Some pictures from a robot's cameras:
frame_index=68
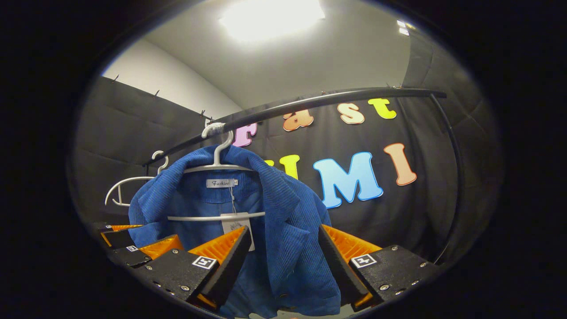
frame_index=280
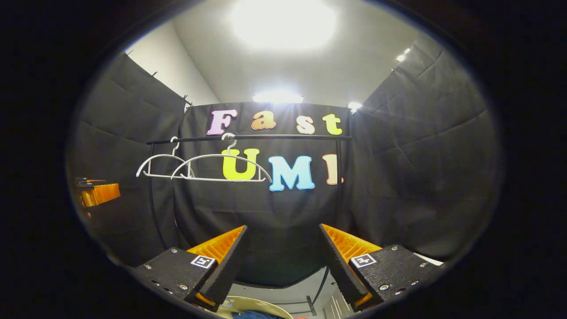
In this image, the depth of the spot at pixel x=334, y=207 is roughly 1052 millimeters.
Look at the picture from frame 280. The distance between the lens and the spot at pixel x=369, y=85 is 1974 millimeters.
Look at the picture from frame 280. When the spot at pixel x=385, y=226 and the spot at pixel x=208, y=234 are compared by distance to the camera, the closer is the spot at pixel x=385, y=226.
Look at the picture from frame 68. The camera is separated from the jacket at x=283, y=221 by 194 millimeters.
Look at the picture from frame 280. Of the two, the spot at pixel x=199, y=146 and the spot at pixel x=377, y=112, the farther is the spot at pixel x=199, y=146.
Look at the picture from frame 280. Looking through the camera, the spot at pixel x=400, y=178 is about 607 millimeters away.
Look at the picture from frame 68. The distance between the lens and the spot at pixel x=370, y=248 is 78 millimeters.
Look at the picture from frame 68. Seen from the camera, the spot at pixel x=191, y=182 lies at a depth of 207 millimeters.
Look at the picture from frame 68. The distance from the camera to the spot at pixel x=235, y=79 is 1807 millimeters.
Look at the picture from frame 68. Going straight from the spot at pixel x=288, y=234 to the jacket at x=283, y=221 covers 24 millimeters.
